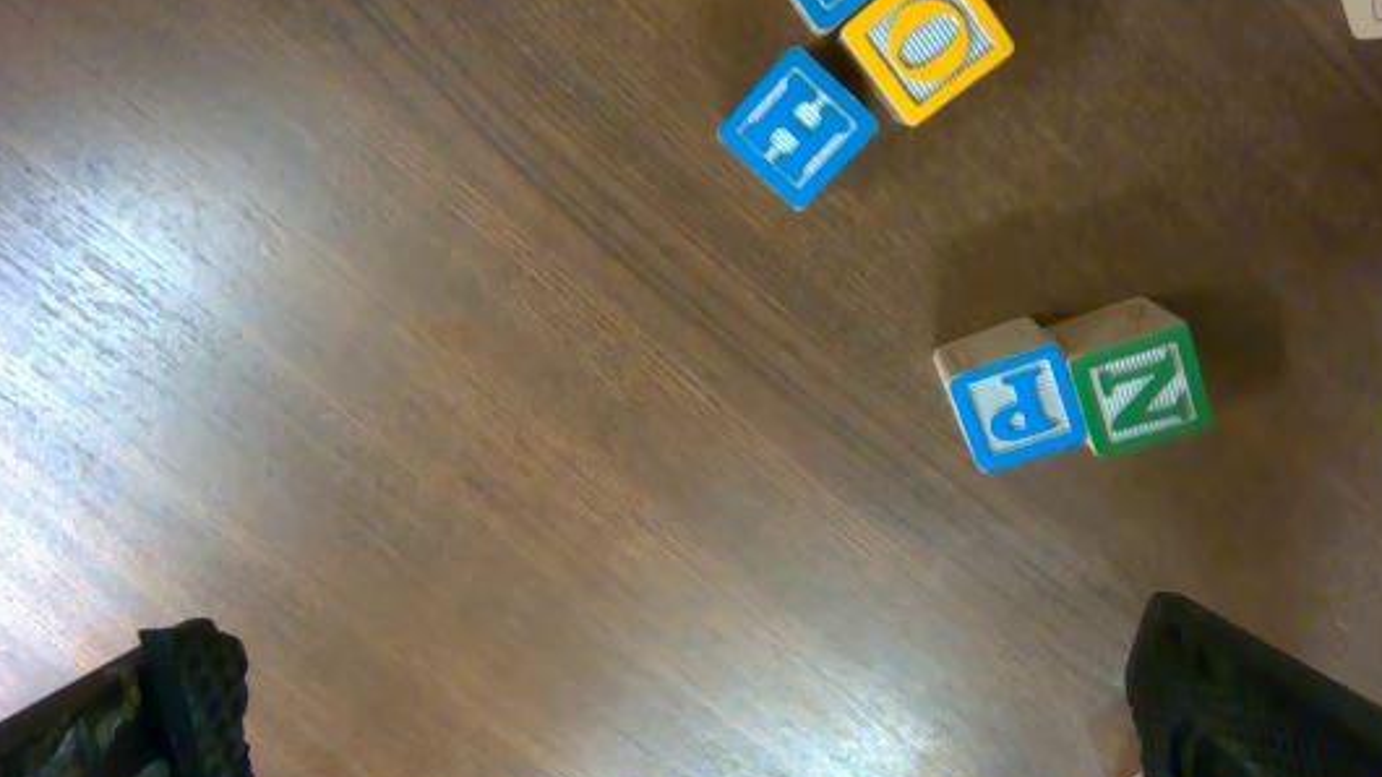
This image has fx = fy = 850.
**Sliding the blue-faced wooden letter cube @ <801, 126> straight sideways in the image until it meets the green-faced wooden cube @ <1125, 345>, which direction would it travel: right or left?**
Right.

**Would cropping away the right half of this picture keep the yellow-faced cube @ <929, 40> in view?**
No.

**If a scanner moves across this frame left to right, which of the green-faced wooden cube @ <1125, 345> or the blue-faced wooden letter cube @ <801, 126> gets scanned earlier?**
The blue-faced wooden letter cube.

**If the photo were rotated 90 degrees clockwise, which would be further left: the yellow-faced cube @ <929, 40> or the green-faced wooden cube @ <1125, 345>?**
The green-faced wooden cube.

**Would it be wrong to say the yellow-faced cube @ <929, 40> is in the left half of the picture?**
Yes.

